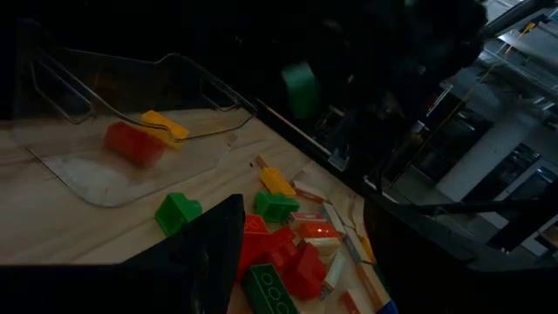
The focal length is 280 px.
How much distance separates the camera from the bright green studded brick at (275,205)?

About 16.3 in

For my lab report, what is the width of the bright green studded brick at (275,205)?

About 1.6 in

Please report the distance between the lens and the yellow brick at (272,178).

About 20.1 in

how far is it the bright green studded brick at (275,205) to the yellow brick at (272,178)

About 4.0 in

